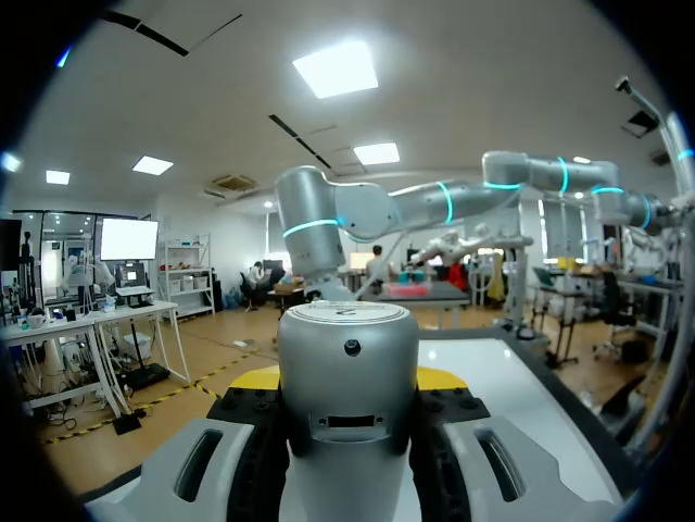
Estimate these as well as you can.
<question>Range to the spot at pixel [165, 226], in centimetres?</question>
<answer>342.8 centimetres</answer>
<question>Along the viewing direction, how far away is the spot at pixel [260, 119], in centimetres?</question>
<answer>200.2 centimetres</answer>
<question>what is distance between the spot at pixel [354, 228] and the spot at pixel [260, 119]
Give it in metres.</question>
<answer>2.464 metres</answer>
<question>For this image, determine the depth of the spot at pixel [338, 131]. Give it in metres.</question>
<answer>2.481 metres</answer>
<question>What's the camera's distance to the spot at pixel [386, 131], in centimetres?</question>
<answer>249.8 centimetres</answer>
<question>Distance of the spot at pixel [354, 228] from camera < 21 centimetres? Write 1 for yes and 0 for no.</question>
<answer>0</answer>
